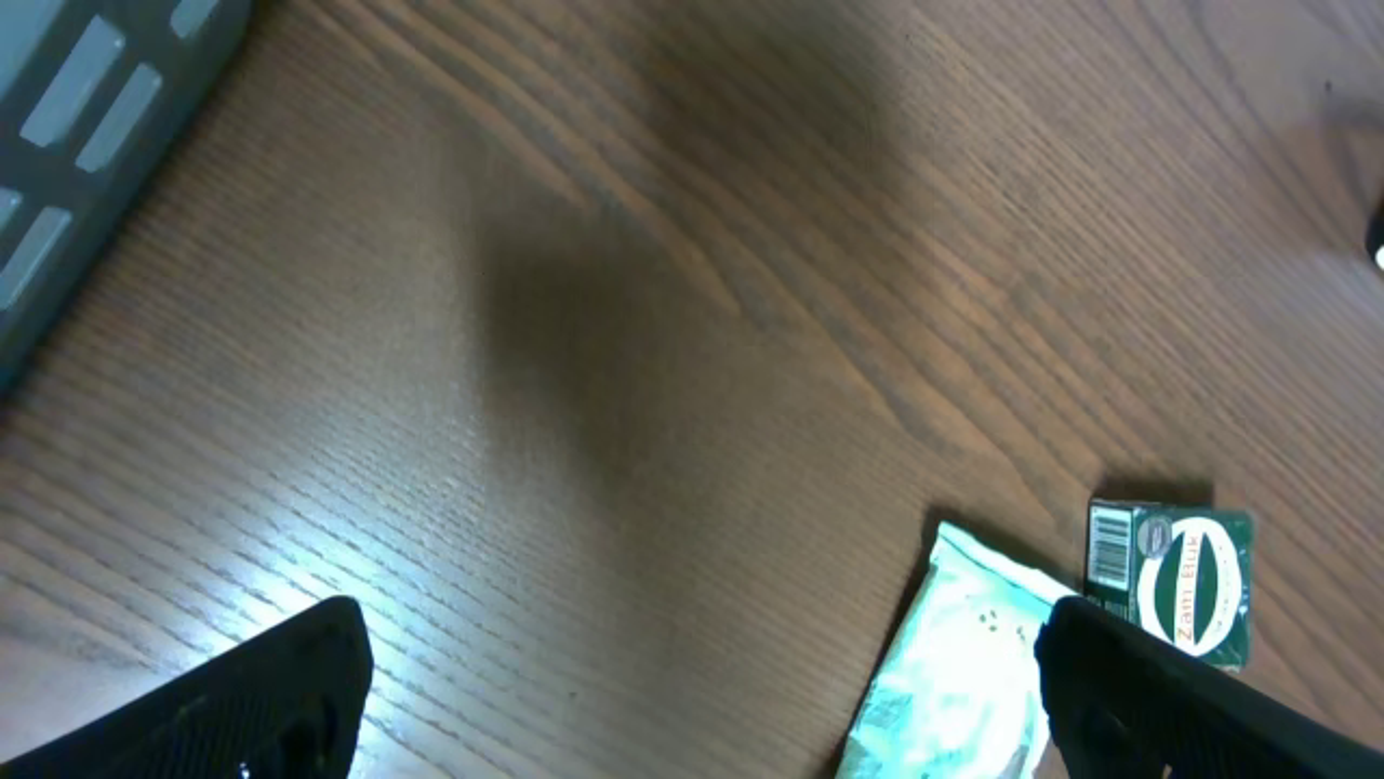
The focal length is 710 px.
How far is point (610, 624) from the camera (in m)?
0.23
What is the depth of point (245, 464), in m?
0.20
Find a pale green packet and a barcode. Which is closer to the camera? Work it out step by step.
Pale green packet: at (948, 721), depth ≈ 24.0 cm
Barcode: at (1108, 561), depth ≈ 27.9 cm
Comparison: 24.0 < 27.9
Closer: pale green packet
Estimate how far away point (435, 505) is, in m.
0.22
